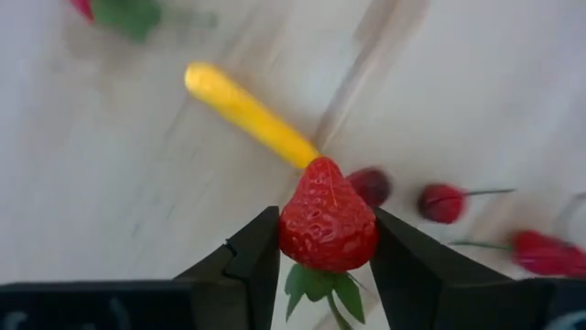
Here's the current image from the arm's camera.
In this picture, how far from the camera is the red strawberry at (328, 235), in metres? 0.083 m.
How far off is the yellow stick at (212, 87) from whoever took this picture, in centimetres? 11.8 cm.
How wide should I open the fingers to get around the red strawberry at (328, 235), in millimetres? 29 mm.
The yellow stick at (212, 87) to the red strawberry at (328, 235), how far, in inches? 2.9 in.
